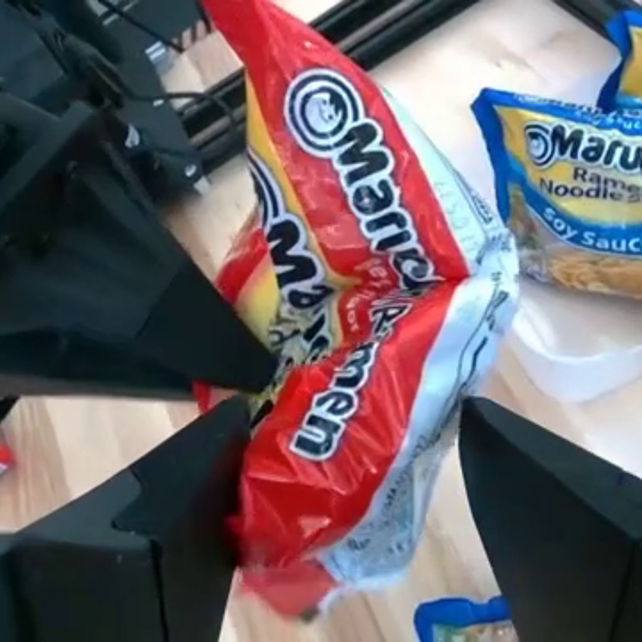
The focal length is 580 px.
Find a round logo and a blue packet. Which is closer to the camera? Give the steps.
Round logo: at (323, 100), depth ≈ 10.8 cm
Blue packet: at (453, 617), depth ≈ 26.9 cm
Compare the depths: 10.8 < 26.9
Answer: round logo
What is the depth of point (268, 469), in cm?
9.1
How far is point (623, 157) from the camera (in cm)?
25.9
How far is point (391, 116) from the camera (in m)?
0.106
